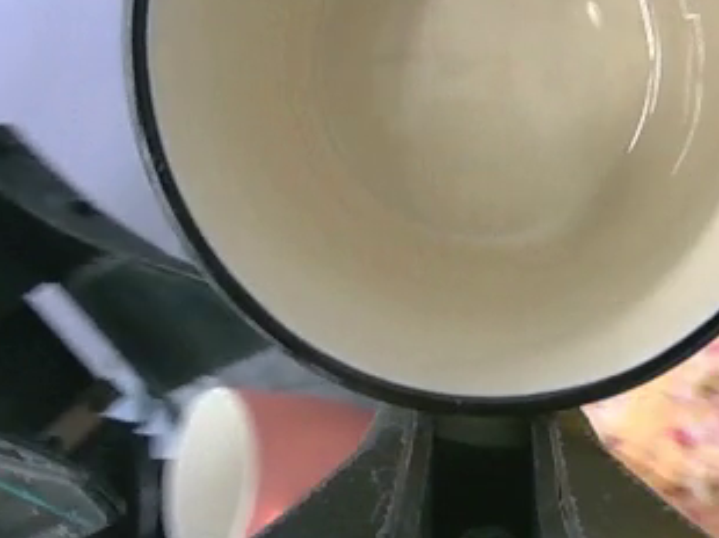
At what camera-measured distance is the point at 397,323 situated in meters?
0.13

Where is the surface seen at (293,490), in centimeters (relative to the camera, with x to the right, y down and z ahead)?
(-2.7, 9.5, 39.6)

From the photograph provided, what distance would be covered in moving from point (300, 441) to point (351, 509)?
32.1cm

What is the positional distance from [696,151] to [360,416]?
0.33 metres

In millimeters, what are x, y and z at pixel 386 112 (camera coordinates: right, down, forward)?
(4, -25, 144)

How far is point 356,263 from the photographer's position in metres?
0.14

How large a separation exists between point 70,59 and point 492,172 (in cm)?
67.0

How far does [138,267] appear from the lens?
0.28m

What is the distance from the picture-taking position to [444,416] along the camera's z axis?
0.12 m

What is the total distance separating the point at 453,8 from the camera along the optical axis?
140 mm

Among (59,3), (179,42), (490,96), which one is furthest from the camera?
(59,3)

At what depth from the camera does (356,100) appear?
0.14m

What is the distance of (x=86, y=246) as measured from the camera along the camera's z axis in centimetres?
28.7

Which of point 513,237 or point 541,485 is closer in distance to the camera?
point 541,485

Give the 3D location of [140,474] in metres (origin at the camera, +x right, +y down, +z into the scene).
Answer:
(-0.118, 0.113, 0.523)

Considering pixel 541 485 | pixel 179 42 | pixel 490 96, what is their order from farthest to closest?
pixel 490 96 → pixel 179 42 → pixel 541 485

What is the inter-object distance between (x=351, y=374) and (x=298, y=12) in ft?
0.18

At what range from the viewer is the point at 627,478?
0.308 feet

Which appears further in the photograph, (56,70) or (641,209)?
(56,70)

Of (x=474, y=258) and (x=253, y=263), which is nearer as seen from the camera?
(x=253, y=263)

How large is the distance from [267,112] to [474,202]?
3.5 cm

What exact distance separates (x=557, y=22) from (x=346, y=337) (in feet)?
0.19

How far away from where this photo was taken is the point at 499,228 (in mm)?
145
